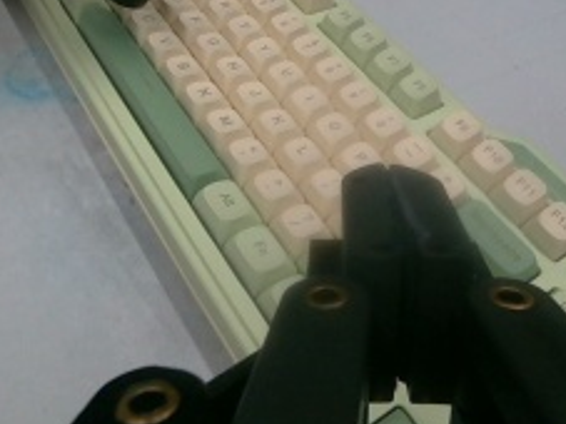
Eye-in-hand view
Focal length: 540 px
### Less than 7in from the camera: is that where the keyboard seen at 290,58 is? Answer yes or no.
No

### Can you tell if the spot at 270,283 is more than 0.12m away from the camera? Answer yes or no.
Yes

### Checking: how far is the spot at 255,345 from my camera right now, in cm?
17.6cm

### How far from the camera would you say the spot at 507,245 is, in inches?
7.5in

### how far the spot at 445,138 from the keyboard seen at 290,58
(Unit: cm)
8.2cm

